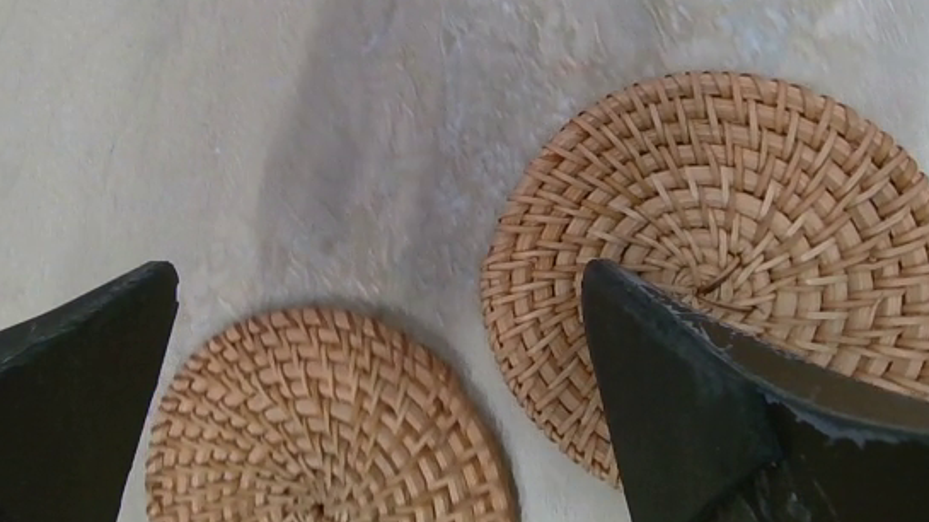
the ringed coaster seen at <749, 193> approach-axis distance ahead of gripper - 8 mm.
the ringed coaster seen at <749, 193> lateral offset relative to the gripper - Right by 80 mm.
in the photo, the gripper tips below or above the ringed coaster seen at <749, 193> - Below.
